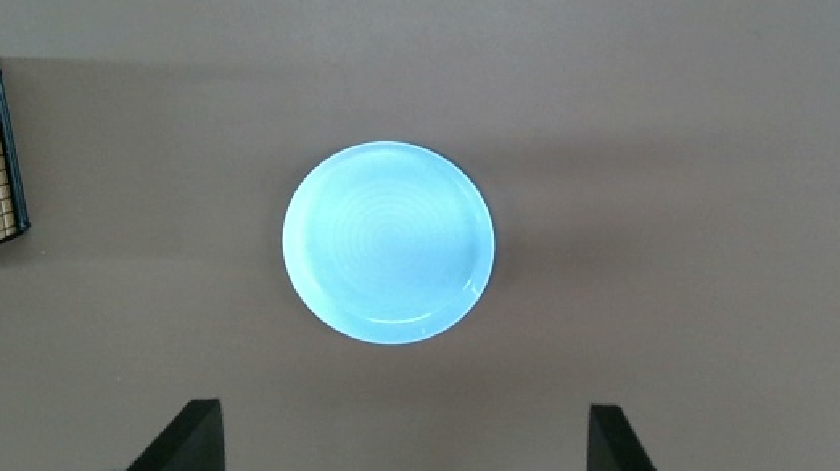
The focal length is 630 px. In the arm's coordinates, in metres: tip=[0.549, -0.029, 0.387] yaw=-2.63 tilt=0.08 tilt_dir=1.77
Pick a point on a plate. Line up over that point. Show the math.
Plate: pixel (390, 238)
Where the gripper would land: (447, 176)
Gap right in the image ≈ -0.052 m
Gap up in the image ≈ -0.057 m
Image right, in the arm's axes = (cos(yaw), sin(yaw)) = (cos(-2.63), sin(-2.63)) = (-0.872, -0.490)
Image up, in the arm's axes = (-sin(yaw), cos(yaw)) = (0.490, -0.872)
Move = gap right × image right + gap up × image up = -0.052 × (-0.872, -0.490) + (-0.057) × (0.490, -0.872) = (0.017, 0.075) m
Target = tip + move = (0.549, -0.029) + (0.017, 0.075) = (0.566, 0.046) m
Length of the move = √(0.017² + 0.075²) = 0.077 m
Lined up to begin with (within 0.02 m)? 0.077 ≥ 0.02, so no
